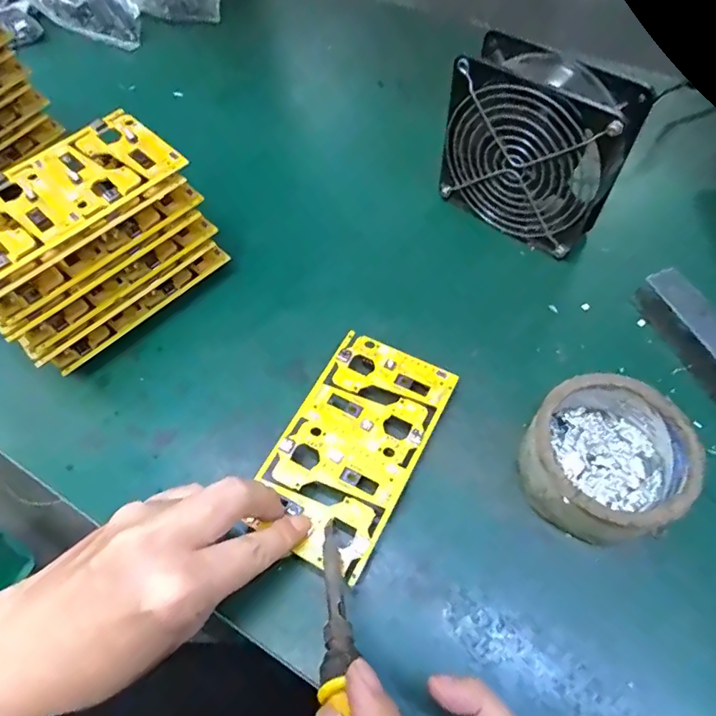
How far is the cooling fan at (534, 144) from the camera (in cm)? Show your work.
Opposite edges: (453, 61), (632, 146)
True span ≈ 14.3 cm
Apparent span = √((632 − 453)² + (146 − 61)²) = 198 px
Focal length ≈ 510 px
Depth = focal length × true span / apparent span = 510 × 14.3 / 198 = 36.8 cm
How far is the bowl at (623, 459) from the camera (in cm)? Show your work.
Opposite edges: (518, 459), (706, 459)
True span ≈ 10.8 cm
Apparent span = 706 − 518 = 188 px
Depth = focal length × true span / apparent span = 510 × 10.8 / 188 = 29.3 cm
